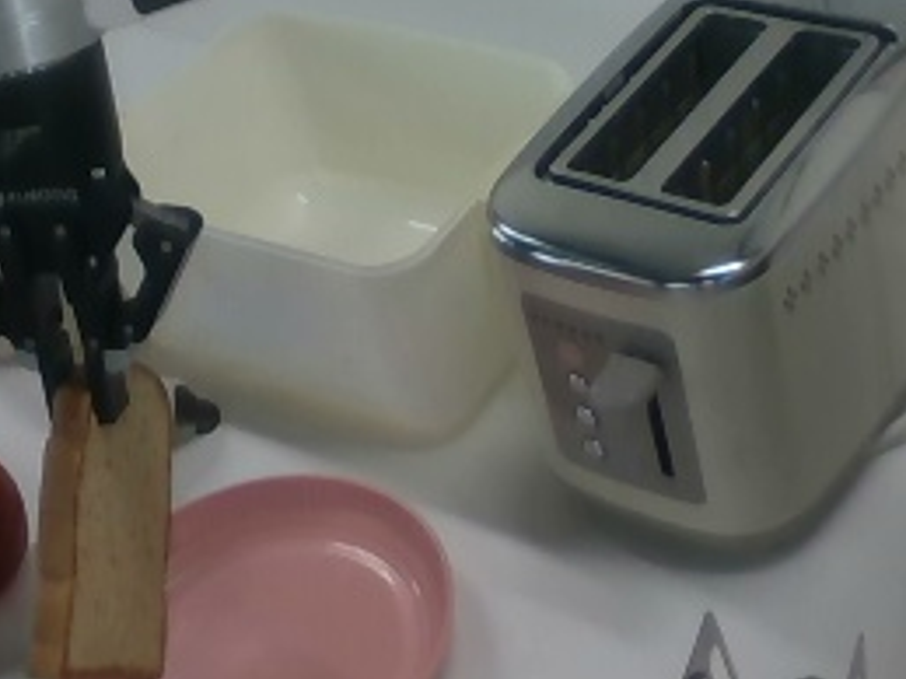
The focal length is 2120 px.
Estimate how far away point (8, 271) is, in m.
0.92
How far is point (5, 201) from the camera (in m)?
0.91
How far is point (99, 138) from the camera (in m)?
0.89
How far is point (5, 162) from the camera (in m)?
0.87
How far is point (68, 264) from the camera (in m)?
0.91
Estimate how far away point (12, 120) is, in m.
0.86
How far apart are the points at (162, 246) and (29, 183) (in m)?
0.06
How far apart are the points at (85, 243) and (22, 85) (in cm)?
8.2
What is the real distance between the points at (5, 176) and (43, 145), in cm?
2.1
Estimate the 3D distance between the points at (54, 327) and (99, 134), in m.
0.11
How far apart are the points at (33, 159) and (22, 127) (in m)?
0.01
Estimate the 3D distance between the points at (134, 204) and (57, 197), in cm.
3.3
